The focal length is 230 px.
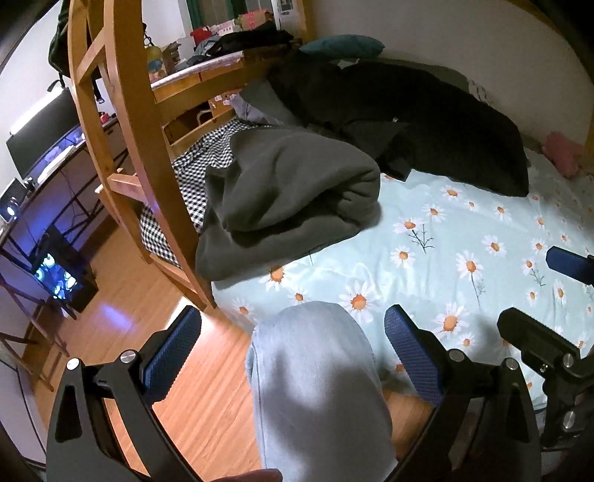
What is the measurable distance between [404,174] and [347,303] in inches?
13.07

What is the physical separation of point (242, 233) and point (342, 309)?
0.18 m

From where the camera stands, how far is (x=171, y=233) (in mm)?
308

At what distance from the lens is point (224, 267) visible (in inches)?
13.28

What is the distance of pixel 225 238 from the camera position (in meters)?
0.34

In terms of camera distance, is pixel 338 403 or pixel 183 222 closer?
pixel 338 403

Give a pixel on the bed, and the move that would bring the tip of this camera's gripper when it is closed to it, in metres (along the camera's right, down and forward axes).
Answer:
(463, 237), offset (0.311, -0.052, 0.202)

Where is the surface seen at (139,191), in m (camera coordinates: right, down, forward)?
(-0.226, -0.082, 0.271)

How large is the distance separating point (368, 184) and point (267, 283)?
0.21m

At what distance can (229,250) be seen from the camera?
33.0cm

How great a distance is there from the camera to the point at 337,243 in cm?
36.2

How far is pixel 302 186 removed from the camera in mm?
282

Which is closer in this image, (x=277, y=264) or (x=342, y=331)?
(x=342, y=331)

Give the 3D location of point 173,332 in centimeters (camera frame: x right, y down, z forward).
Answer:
(-5.4, 3.8, 8.6)

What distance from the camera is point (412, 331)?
8.7cm

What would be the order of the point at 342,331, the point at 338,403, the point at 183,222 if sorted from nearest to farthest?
the point at 338,403 < the point at 342,331 < the point at 183,222

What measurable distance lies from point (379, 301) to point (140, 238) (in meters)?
0.56

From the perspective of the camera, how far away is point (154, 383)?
0.06m
